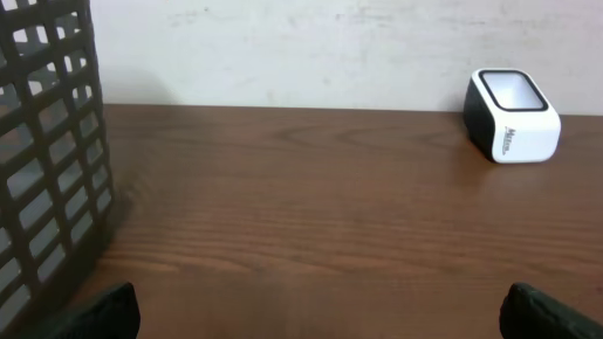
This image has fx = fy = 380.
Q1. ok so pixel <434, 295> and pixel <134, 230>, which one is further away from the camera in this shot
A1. pixel <134, 230>

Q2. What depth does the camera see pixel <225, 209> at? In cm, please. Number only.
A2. 39.2

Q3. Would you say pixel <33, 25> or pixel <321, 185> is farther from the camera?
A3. pixel <321, 185>

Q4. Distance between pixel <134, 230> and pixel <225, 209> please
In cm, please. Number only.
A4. 8.6

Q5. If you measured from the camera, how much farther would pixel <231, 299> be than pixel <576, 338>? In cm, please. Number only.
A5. 23.0

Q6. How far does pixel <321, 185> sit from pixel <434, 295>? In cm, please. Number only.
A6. 17.7

